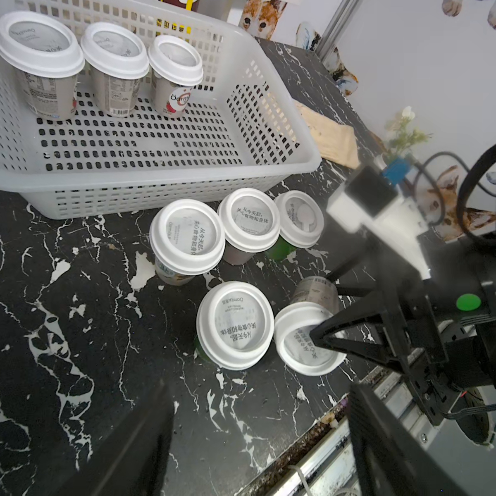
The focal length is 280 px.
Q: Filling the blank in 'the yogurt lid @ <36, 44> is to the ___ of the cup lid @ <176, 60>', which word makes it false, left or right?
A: right
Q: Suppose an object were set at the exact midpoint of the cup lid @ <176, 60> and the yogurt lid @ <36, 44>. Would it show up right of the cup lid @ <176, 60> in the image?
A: no
